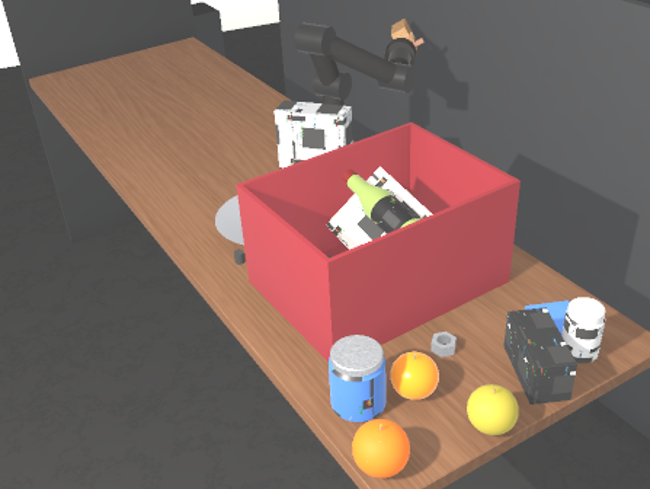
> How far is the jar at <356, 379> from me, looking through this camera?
1.14m
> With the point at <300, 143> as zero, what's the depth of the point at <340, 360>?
-0.55m
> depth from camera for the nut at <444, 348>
1.29m
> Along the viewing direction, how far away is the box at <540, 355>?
1.18m
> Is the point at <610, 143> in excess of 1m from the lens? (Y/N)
Y
